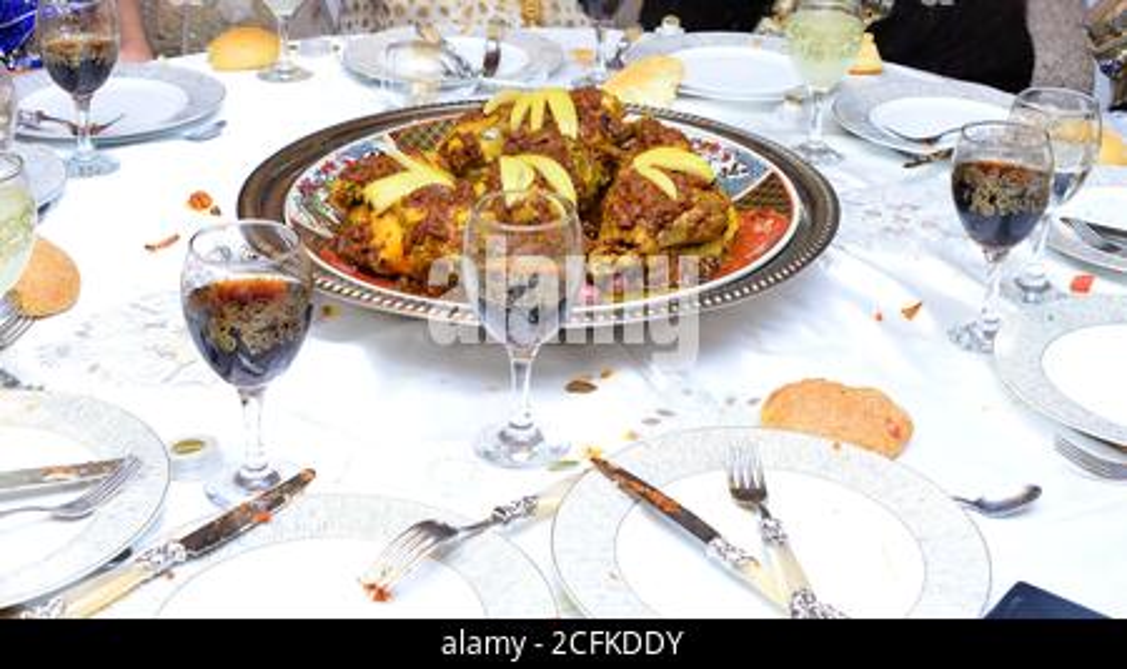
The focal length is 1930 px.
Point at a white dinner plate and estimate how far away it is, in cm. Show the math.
Pixel: (822, 519)
Opposite edges: (557, 524), (982, 544)
Size in pixels = √((982 - 557)² + (544 - 524)²) = 425 px
Physical size ≈ 26.6 cm
Depth = focal length × physical size / size in pixels = 1930 × 26.6 / 425 = 120.8 cm
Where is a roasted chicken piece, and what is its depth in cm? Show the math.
Pixel: (544, 134)
Opposite edges: (449, 134), (624, 136)
Size in pixels = √((624 - 449)² + (136 - 134)²) = 175 px
Physical size ≈ 14.7 cm
Depth = focal length × physical size / size in pixels = 1930 × 14.7 / 175 = 162.1 cm
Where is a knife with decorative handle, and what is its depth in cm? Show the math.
Pixel: (169, 554)
Opposite edges: (21, 617), (314, 477)
Size in pixels = √((314 - 21)² + (617 - 477)²) = 325 px
Physical size ≈ 19.8 cm
Depth = focal length × physical size / size in pixels = 1930 × 19.8 / 325 = 117.6 cm
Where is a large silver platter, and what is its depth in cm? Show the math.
Pixel: (429, 124)
Opposite edges: (239, 199), (835, 224)
Size in pixels = √((835 - 239)² + (224 - 199)²) = 597 px
Physical size ≈ 51.3 cm
Depth = focal length × physical size / size in pixels = 1930 × 51.3 / 597 = 165.8 cm
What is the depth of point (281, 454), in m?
1.33
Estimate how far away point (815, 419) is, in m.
1.35
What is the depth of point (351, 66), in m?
2.11
